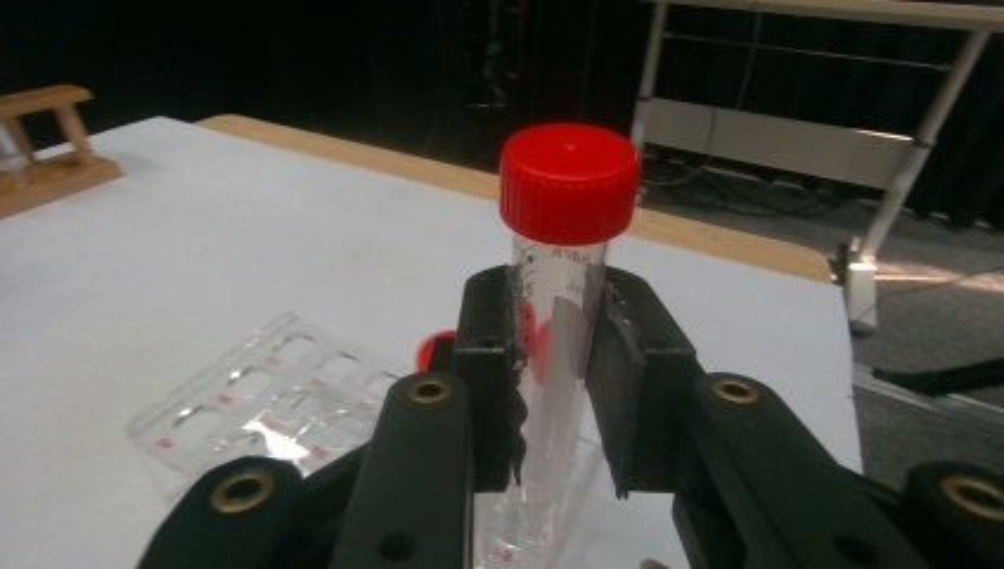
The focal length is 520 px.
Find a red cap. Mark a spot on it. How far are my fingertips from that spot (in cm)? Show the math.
Where the fingertips would meet: pixel (542, 313), depth ≈ 11.2 cm
Red cap: pixel (569, 162), depth ≈ 6.4 cm
Ahead = object depth − fingertip depth = 6.4 − 11.2 = -4.8 cm
Right of the fingertips ≈ 0.0 cm
Down from the fingertips ≈ -2.2 cm
Distance = √(ahead² + right² + down²) = √((-4.8)² + 0.0² + (-2.2)²) = 5.3 cm
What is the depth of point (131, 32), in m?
1.232
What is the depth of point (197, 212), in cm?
46.3
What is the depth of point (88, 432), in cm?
26.6
